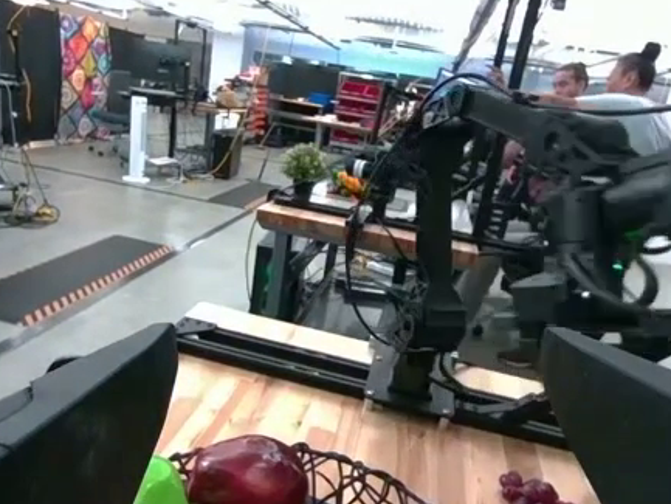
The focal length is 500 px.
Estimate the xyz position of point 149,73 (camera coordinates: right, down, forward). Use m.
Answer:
(-2.022, -1.935, 5.422)

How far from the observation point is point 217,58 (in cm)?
557.1

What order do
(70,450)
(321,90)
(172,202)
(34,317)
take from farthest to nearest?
(321,90), (172,202), (34,317), (70,450)

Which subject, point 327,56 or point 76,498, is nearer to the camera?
point 76,498

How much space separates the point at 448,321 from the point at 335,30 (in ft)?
16.744

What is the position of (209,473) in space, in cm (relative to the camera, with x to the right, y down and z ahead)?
(-8.9, 15.7, 34.9)

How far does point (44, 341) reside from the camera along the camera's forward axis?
2238mm

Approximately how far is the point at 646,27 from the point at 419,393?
5.100 m

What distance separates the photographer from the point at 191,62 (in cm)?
545.3

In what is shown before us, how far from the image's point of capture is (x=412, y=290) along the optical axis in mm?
693

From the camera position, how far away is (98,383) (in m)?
0.074

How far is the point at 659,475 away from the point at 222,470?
0.328 meters

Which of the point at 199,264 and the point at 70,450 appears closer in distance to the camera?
the point at 70,450

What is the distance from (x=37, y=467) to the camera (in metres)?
0.060

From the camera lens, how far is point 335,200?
6.492 ft

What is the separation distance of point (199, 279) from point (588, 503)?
2853 millimetres

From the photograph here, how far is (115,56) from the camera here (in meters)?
5.459

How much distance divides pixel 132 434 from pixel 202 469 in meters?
0.302

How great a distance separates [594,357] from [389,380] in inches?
26.15

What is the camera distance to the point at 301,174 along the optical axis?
1929 millimetres

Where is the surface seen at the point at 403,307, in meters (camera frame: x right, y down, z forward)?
(0.092, 0.076, 0.684)

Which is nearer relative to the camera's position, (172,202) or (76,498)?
(76,498)

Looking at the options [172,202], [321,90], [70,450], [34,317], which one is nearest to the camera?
[70,450]
